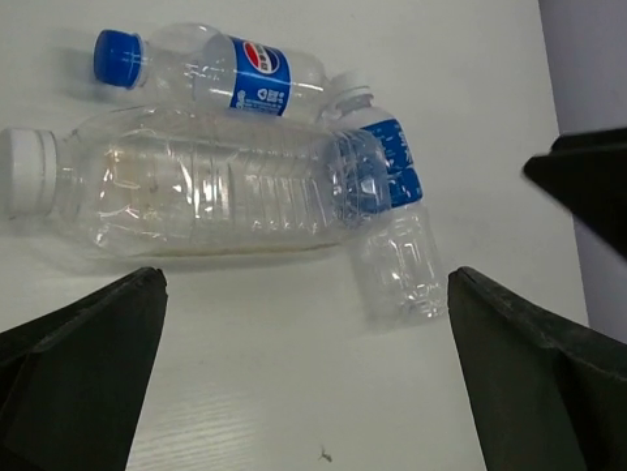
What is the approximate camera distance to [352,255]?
1.405ft

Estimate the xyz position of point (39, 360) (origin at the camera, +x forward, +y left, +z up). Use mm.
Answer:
(85, 45, -21)

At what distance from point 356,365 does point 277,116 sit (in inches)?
8.18

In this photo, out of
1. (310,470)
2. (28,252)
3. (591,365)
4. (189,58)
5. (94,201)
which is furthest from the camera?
(310,470)

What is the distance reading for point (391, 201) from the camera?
0.387m

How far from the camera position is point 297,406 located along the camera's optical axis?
1.206 feet

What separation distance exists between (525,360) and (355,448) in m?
0.332

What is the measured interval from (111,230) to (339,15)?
32.2 cm

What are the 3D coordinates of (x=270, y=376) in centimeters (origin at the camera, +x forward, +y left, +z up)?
(35.6, 3.0, -9.7)

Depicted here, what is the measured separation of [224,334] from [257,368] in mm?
35

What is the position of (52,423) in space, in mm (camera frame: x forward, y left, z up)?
(90, 45, -33)

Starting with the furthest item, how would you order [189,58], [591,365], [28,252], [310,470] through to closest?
[310,470] → [189,58] → [28,252] → [591,365]

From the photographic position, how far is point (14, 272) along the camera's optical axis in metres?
0.262

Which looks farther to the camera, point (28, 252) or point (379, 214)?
point (379, 214)

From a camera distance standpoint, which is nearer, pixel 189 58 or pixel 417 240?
pixel 189 58

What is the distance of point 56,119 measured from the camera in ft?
0.940

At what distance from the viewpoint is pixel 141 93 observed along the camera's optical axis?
310mm

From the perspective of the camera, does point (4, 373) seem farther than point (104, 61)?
No

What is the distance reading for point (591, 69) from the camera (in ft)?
2.582

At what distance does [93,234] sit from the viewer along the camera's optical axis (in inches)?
10.20

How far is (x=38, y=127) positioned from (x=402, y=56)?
0.365m

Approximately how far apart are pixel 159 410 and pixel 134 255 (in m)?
0.092

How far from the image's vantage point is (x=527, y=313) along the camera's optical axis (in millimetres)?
104
